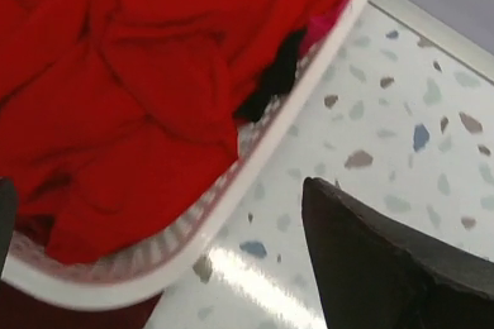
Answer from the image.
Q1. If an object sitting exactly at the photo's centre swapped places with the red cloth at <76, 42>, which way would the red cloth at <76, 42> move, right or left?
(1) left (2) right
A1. 2

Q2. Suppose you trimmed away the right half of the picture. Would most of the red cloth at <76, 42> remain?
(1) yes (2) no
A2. 1

